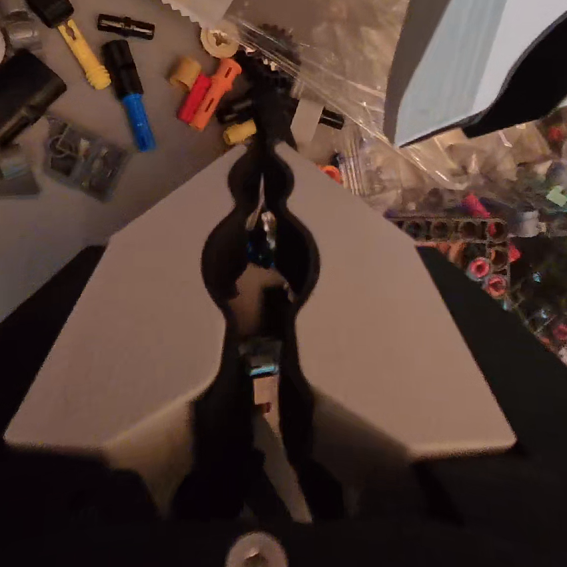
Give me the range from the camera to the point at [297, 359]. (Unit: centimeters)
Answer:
7.7 centimeters.
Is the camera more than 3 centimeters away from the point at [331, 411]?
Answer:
Yep.
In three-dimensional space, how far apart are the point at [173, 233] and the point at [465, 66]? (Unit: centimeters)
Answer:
6.0 centimeters.
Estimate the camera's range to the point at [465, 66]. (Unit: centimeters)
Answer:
9.1 centimeters.
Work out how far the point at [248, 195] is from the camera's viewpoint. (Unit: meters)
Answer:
0.121 meters.
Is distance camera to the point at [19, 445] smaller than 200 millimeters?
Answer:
Yep.
